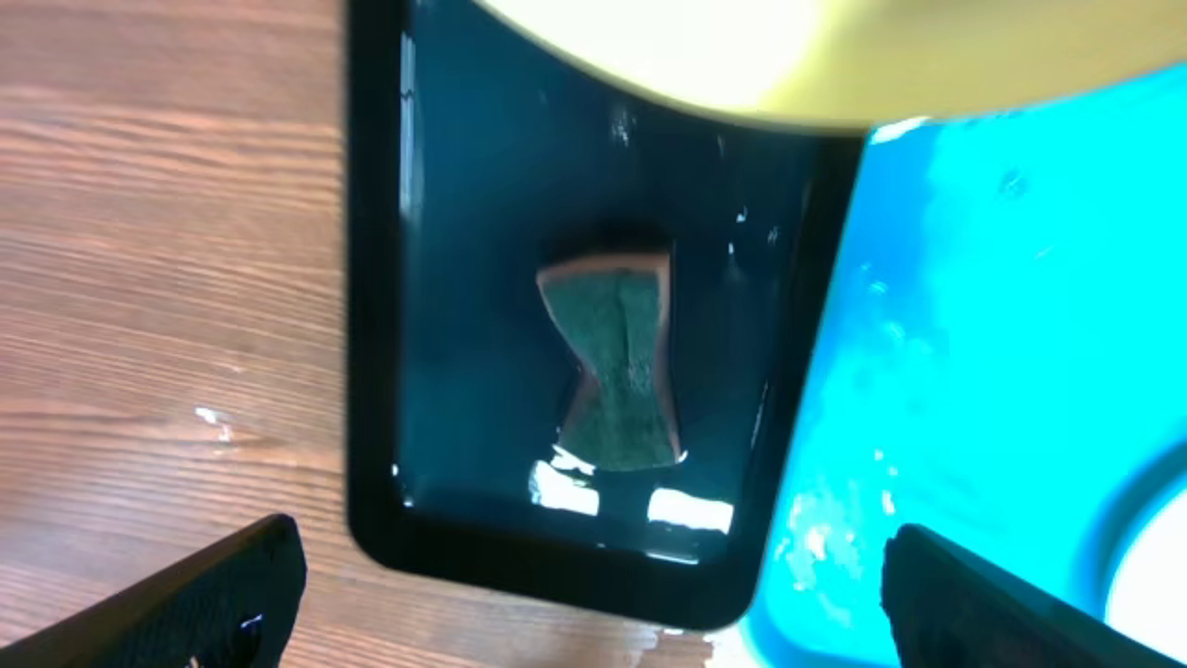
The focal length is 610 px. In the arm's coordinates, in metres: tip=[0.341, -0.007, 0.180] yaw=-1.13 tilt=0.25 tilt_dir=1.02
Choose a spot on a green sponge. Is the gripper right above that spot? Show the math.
Green sponge: at (614, 362)
Where the gripper would land: (645, 326)
Error right in the picture ≈ -0.013 m
Error up in the picture ≈ -0.017 m
Picture right, in the arm's axes = (cos(yaw), sin(yaw)) = (cos(-1.13), sin(-1.13)) = (0.427, -0.904)
Picture up, in the arm's axes = (-sin(yaw), cos(yaw)) = (0.904, 0.427)
Move = error right × picture right + error up × picture up = -0.013 × (0.427, -0.904) + (-0.017) × (0.904, 0.427) = (-0.021, 0.004) m
New position = tip + move = (0.341, -0.007) + (-0.021, 0.004) = (0.320, -0.003) m
Distance to move = √((-0.021)² + 0.004²) = 0.021 m
Lined up (within 0.02 m)? 0.021 ≥ 0.02, so no
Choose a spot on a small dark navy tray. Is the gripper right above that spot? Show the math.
Small dark navy tray: at (447, 372)
Where the gripper would land: (645, 326)
Error right in the picture ≈ -0.095 m
Error up in the picture ≈ -0.032 m
Picture right, in the arm's axes = (cos(yaw), sin(yaw)) = (cos(-1.13), sin(-1.13)) = (0.427, -0.904)
Picture up, in the arm's axes = (-sin(yaw), cos(yaw)) = (0.904, 0.427)
Move = error right × picture right + error up × picture up = -0.095 × (0.427, -0.904) + (-0.032) × (0.904, 0.427) = (-0.069, 0.072) m
New position = tip + move = (0.341, -0.007) + (-0.069, 0.072) = (0.272, 0.065) m
Distance to move = √((-0.069)² + 0.072²) = 0.100 m
Lined up (within 0.02 m)? 0.100 ≥ 0.02, so no
